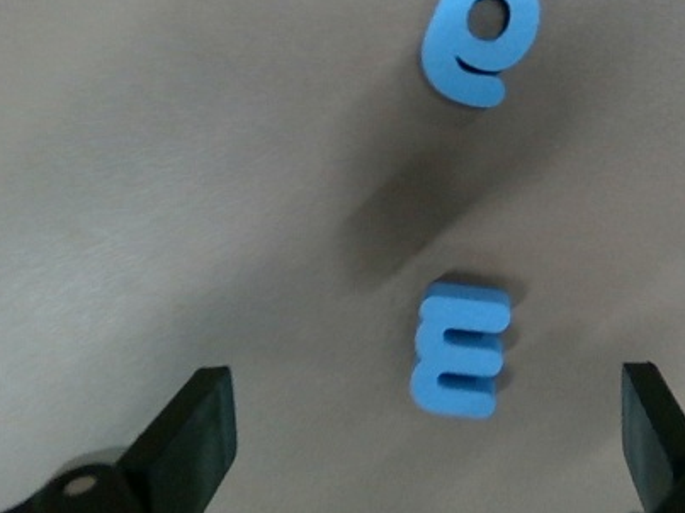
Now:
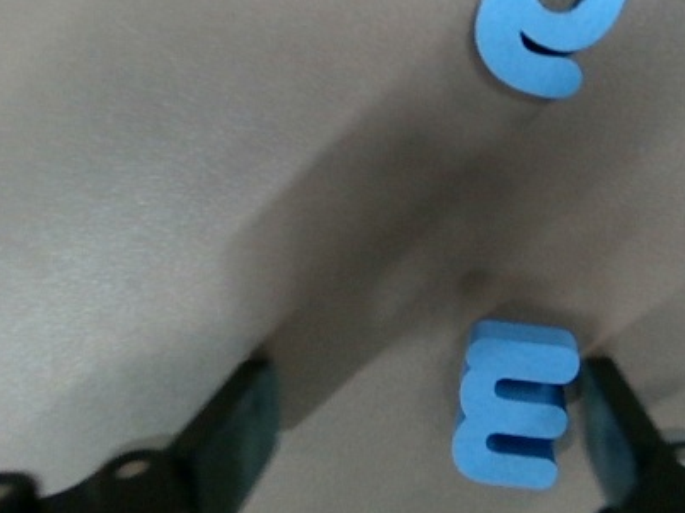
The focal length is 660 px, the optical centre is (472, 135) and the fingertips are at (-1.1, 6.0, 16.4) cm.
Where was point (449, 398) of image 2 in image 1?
[408, 345]
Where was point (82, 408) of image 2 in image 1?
[113, 355]
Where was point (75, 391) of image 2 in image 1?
[107, 341]
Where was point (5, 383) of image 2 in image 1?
[53, 335]
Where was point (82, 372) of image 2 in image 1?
[112, 327]
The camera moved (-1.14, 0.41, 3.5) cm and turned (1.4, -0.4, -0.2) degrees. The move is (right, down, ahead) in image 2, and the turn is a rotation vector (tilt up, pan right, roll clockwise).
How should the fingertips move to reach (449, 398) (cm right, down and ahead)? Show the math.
Same point in image 1: (408, 345)
Lens distortion: small
Corrected for the turn = (408, 345) rotated by (-1.4, 0.4, 0.2) degrees = (411, 363)
Disparity in x = 411 - 449 = -38 px
Pixels from centre = 411 - 472 = -61 px
Depth = (focal length * move right - pixels from centre * move ahead) / disparity = (660 * (-1.14) - (-61) * 3.5) / (-38) = (-752.4 - (-213.5)) / (-38) = -538.9 / (-38) = 14.2 cm
Right of the camera = (x - centre x) * depth / focal length = (449 - 472) * 14.2 / 660 = -0.5 cm
Down from the camera = (y - centre y) * depth / focal length = (398 - 135) * 14.2 / 660 = 5.7 cm
From the fingertips = (right, down, depth) - fingertips = (-0.5, 5.7, 14.2) - (-1.1, 6.0, 16.4) = (0.6, -0.3, -2.2) cm
Between the fingers? yes
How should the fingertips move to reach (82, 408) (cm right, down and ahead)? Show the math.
Same point in image 1: (113, 355)
Lens distortion: small
Corrected for the turn = (113, 355) rotated by (-1.4, 0.4, 0.2) degrees = (115, 371)
Disparity in y = 371 - 408 = -37 px
Pixels from centre = 371 - 135 = 236 px
Depth = (focal length * move down - pixels from centre * move ahead) / disparity = (660 * 0.41 - 236 * 3.5) / (-37) = (270.6 - 826) / (-37) = -555.4 / (-37) = 15.0 cm
Right of the camera ≈ -9.0 cm
Down from the camera ≈ 6.3 cm
From the fingertips = (right, down, depth) - fingertips = (-9.0, 6.3, 15.0) - (-1.1, 6.0, 16.4) = (-7.9, 0.3, -1.4) cm
Between the fingers? no
